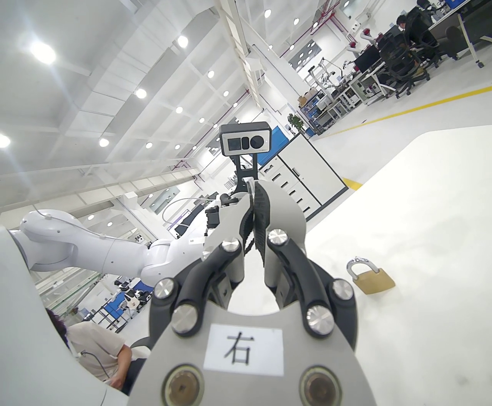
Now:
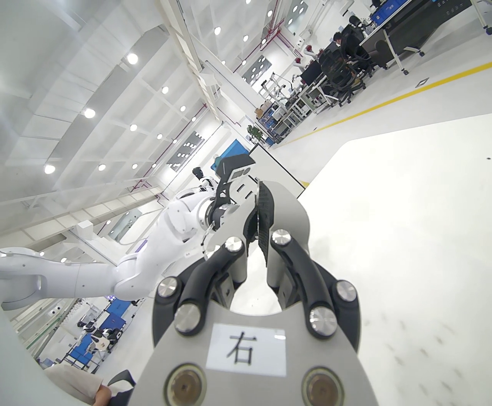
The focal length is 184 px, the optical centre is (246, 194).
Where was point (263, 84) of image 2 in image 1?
[310, 70]
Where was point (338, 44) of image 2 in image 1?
[401, 28]
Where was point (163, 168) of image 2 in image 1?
[202, 151]
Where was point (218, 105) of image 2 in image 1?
[260, 92]
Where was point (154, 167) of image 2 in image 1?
[194, 149]
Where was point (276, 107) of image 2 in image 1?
[321, 95]
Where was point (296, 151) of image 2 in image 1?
[340, 145]
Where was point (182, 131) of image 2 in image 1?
[222, 116]
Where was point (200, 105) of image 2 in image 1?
[243, 91]
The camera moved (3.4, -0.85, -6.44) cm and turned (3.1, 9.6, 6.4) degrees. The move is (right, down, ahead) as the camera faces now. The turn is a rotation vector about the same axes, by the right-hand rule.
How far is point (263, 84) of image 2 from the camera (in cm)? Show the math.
In image 1: (310, 70)
Lens distortion: small
Corrected for the turn = (310, 70) rotated by (-3.1, -9.6, -6.4) degrees = (263, 84)
Parallax in x = 263 − 263 = 0 px, too small to triangulate
Estimated depth ≈ 574.3 cm
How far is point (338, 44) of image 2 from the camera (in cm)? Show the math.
In image 1: (401, 28)
Lens distortion: too large to triangulate
Estimated depth ≈ 357.5 cm
